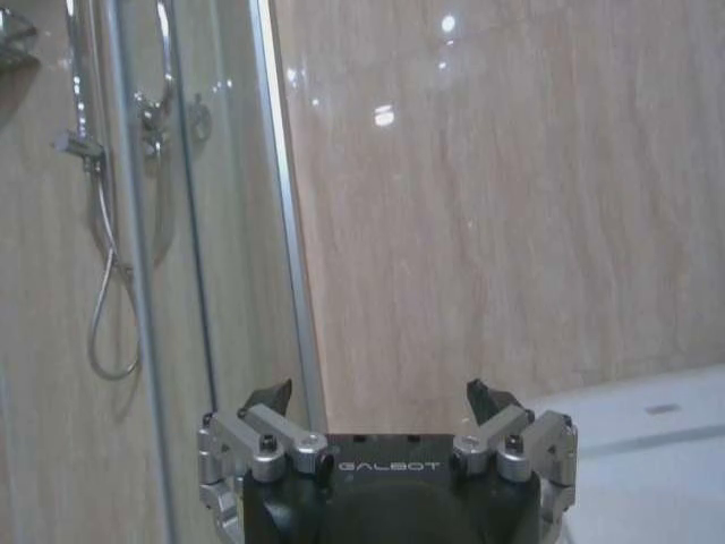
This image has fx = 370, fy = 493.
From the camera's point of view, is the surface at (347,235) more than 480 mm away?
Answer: Yes.
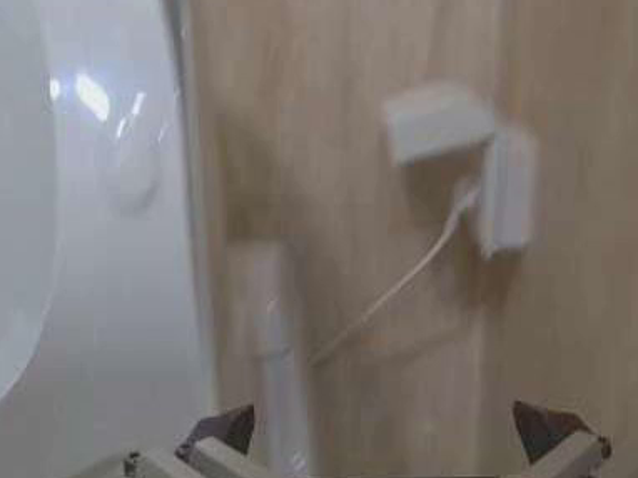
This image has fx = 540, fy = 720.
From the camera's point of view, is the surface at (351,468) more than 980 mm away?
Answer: No.
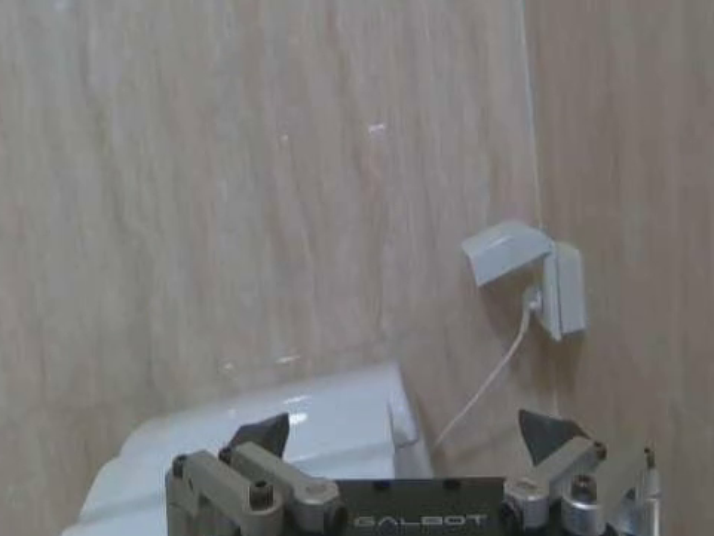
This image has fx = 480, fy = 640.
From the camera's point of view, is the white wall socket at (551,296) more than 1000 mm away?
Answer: No.
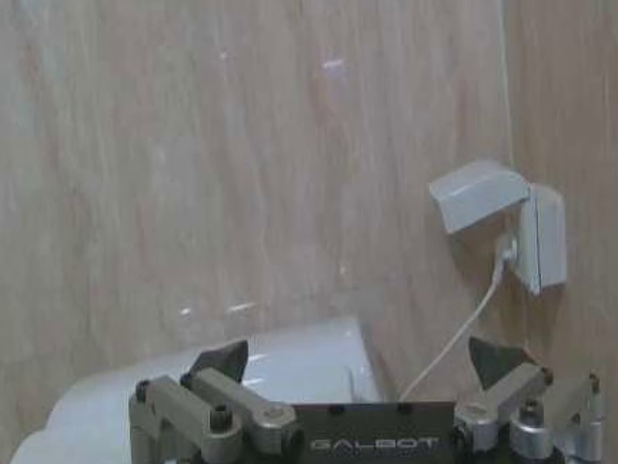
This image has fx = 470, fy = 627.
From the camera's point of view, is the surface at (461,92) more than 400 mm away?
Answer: Yes.
